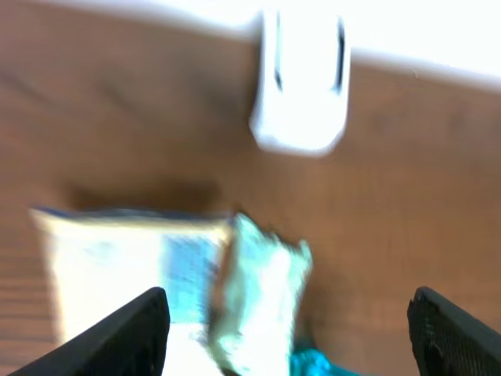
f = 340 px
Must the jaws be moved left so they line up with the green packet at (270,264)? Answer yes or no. Yes
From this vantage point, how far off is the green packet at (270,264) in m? 0.314 meters
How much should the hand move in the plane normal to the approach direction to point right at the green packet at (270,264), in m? Left: 0.014 meters; down: 0.129 meters
